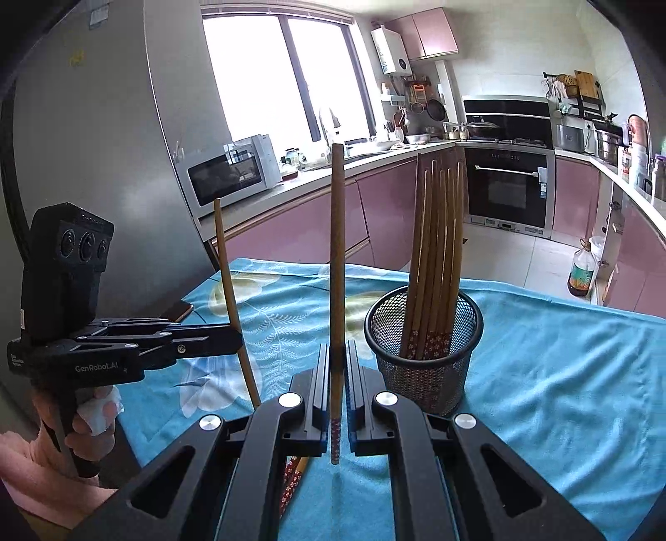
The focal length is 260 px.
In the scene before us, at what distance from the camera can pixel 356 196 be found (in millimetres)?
1152

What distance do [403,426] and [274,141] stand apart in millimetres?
1784

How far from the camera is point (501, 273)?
1450mm

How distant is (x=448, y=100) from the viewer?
6.274 feet

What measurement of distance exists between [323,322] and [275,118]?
164.6 centimetres

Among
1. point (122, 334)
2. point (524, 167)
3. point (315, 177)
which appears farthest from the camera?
point (524, 167)

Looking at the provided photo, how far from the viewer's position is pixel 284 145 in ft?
5.039

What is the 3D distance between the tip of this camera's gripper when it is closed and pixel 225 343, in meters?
0.071

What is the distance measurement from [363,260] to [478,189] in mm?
1480

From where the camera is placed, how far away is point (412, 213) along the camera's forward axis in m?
1.549

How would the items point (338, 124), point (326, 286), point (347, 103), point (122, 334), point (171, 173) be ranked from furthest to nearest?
point (347, 103), point (338, 124), point (171, 173), point (326, 286), point (122, 334)

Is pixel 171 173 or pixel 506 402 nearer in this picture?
pixel 506 402

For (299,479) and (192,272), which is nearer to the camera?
(299,479)

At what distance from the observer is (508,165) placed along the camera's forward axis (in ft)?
5.109

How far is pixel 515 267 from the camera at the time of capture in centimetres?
145.5

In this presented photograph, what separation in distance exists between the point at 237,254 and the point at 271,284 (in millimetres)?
417

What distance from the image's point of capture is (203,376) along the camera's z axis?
1.005 ft

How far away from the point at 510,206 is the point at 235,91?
7.478ft

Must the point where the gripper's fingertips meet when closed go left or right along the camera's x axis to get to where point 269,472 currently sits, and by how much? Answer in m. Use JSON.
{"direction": "left", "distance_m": 0.017}

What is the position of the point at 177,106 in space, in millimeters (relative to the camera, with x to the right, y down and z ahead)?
(-811, -942, 880)

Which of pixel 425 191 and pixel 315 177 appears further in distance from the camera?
pixel 315 177

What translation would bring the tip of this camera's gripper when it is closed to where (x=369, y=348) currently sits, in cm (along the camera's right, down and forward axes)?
(3.9, 3.5, 16.3)

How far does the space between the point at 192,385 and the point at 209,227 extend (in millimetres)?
604

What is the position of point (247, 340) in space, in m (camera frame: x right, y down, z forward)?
(-0.127, 0.077, 0.356)

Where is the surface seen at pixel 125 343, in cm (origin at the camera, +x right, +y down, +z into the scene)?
(-11.2, 2.9, 10.1)

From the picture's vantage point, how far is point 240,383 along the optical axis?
0.288m

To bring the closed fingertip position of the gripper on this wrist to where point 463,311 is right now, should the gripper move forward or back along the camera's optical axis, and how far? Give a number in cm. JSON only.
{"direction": "forward", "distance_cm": 5.6}
